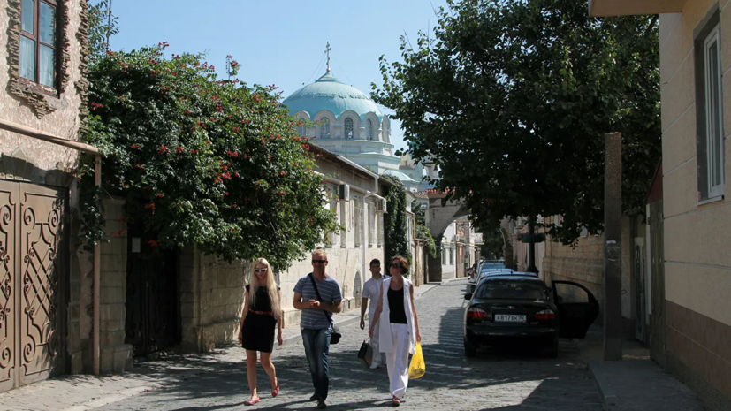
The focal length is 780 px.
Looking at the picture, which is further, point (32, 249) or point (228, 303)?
point (228, 303)

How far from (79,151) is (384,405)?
5.45m

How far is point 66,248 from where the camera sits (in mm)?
10344

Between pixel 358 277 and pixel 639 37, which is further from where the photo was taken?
pixel 358 277

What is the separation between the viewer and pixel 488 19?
14039 mm

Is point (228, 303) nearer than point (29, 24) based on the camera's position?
No

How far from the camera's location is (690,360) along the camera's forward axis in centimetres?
850

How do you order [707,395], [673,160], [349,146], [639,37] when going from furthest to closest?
[349,146] → [639,37] → [673,160] → [707,395]

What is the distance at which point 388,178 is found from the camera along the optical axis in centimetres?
3722

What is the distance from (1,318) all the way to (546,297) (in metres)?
8.29

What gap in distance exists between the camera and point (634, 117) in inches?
520

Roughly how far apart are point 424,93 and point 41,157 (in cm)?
715

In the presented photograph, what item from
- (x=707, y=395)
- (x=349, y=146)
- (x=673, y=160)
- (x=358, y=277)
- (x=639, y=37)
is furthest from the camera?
(x=349, y=146)

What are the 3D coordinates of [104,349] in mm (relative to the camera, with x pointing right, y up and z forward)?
(-3602, -1991, 10719)

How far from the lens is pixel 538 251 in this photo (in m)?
38.9

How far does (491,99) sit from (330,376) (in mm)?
5593

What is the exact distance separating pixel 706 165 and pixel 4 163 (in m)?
7.75

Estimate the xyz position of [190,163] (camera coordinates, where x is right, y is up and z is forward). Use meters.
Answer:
(-2.49, 0.60, 11.03)

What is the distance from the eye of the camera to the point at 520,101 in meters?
13.5

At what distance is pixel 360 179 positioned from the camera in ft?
93.2

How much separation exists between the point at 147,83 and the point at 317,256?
4.68m

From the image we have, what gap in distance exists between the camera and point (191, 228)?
10.9m

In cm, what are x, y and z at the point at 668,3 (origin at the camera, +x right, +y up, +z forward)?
(334, 223, 855)
